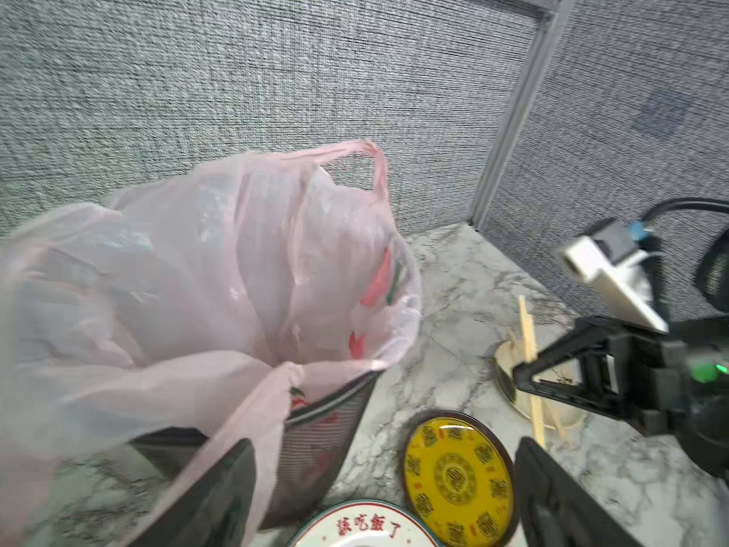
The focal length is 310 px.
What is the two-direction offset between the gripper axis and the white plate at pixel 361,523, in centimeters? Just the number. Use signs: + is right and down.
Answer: (-1.9, 26.6)
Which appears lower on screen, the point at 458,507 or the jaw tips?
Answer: the point at 458,507
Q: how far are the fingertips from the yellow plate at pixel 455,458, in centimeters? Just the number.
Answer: 34.9
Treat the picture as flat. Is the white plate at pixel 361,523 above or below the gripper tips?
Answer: below
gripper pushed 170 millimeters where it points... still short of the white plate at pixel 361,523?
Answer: no
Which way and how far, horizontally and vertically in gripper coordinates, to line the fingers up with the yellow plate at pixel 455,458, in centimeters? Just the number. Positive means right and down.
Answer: (9.7, 27.8)
